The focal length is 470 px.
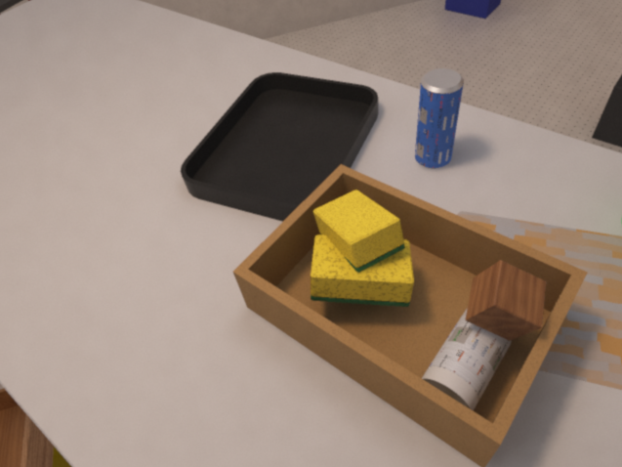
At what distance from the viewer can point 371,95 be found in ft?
2.529

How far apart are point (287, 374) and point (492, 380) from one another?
21.2 centimetres

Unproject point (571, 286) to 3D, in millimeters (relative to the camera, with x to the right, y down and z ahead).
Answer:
(252, 51, 454)

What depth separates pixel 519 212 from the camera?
0.616 m

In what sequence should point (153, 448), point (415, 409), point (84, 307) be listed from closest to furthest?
point (415, 409)
point (153, 448)
point (84, 307)

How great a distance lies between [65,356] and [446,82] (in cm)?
56.5

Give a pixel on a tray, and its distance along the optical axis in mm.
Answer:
(280, 143), 754 mm

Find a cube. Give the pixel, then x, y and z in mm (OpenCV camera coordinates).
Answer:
(507, 301), at (173, 60, 415)

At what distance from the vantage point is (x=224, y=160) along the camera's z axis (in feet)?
2.432

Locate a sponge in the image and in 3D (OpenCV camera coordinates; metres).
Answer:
(363, 284), at (0.055, 0.053, 0.488)

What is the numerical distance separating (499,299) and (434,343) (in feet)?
0.387

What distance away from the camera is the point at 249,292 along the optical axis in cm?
52.2

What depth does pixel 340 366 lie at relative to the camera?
494 millimetres

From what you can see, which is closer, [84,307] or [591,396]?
[591,396]

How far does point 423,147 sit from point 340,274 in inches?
10.54

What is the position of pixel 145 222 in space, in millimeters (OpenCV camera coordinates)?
(-236, -16, 677)

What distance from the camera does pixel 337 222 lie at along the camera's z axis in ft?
1.662

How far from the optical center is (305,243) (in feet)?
1.936

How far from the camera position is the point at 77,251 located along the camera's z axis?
65.5 cm

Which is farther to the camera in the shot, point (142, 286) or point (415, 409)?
point (142, 286)
